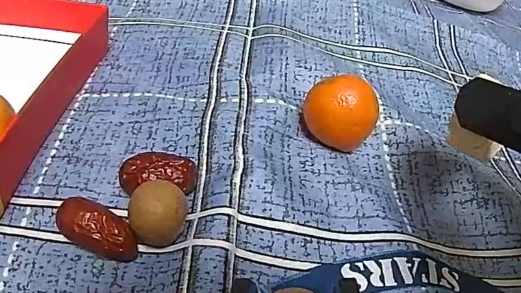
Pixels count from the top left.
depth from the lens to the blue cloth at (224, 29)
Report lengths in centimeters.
Its depth is about 24.8 cm.
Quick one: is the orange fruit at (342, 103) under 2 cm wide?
no
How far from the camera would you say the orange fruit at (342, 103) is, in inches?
It's roughly 7.0 in from the lens.
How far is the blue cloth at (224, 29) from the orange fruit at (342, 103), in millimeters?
112 mm
